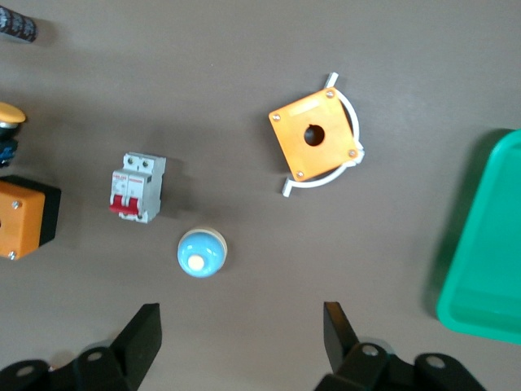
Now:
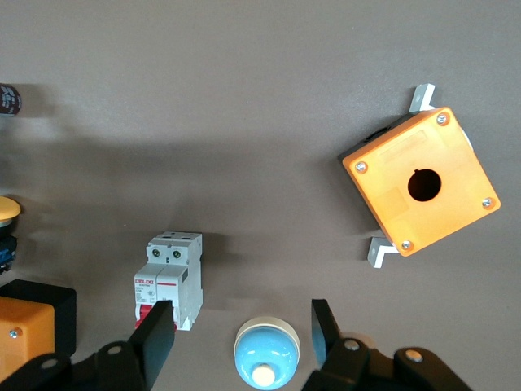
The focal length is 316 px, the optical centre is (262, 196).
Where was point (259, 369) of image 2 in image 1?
[193, 257]
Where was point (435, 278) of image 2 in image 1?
[327, 213]
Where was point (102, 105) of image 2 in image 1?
[103, 48]
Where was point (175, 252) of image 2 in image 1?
[144, 163]
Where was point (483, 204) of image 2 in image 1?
[349, 154]
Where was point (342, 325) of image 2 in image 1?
[259, 238]
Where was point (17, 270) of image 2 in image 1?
[14, 167]
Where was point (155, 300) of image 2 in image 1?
[126, 192]
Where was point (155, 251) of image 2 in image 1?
[129, 159]
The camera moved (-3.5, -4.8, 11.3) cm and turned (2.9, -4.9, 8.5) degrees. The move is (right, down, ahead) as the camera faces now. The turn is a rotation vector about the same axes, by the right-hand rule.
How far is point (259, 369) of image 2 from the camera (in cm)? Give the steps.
In image 1: (193, 257)
Lens distortion: small
Without the rotation = (193, 257) rotated by (-2.9, 4.9, -8.5) degrees = (231, 280)
Disparity in y = 280 - 369 = -89 px
Pixels from centre = 280 - 196 = 84 px
Depth = (focal length * move down - pixels from centre * move ahead) / disparity = (316 * (-4.8) - 84 * 11.3) / (-89) = (-1516.8 - 949.2) / (-89) = -2466 / (-89) = 27.7 cm
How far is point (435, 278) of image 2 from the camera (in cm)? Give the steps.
In image 1: (327, 213)
Lens distortion: small
Without the rotation = (327, 213) rotated by (-2.9, 4.9, -8.5) degrees = (359, 218)
Disparity in x = 359 - 435 = -76 px
Pixels from centre = 359 - 262 = 97 px
Depth = (focal length * move right - pixels from centre * move ahead) / disparity = (316 * (-3.5) - 97 * 11.3) / (-76) = (-1106 - 1096.1) / (-76) = -2202.1 / (-76) = 29.0 cm
